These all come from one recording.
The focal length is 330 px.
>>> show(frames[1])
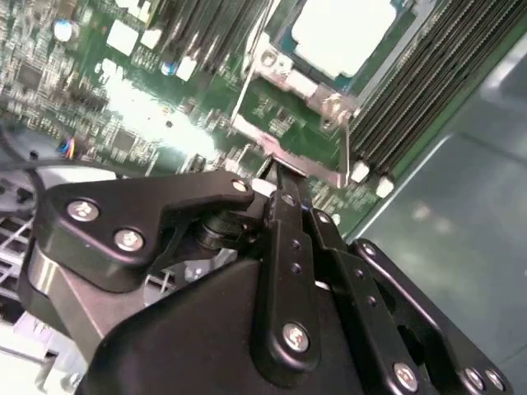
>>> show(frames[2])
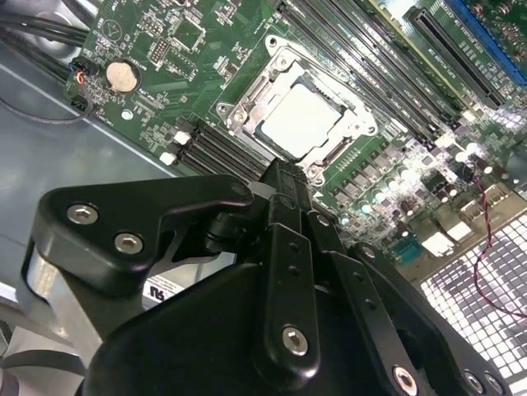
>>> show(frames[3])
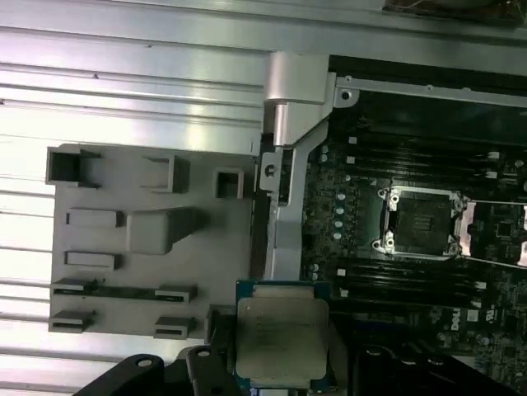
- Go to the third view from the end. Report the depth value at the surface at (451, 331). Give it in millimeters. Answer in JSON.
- {"estimate_mm": 97}
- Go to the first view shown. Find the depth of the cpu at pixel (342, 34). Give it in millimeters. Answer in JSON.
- {"estimate_mm": 170}
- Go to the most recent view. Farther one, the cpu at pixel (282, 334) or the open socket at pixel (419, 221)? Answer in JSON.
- {"estimate": "open socket"}
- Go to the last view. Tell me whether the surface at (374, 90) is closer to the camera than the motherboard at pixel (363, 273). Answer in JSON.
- {"estimate": true}
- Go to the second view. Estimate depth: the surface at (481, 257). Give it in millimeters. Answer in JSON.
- {"estimate_mm": 239}
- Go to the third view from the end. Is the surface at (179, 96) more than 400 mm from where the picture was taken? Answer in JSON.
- {"estimate": false}
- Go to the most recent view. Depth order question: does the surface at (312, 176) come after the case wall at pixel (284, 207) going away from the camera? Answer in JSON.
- {"estimate": true}
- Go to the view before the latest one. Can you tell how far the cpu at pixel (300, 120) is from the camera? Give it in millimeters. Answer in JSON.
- {"estimate_mm": 230}
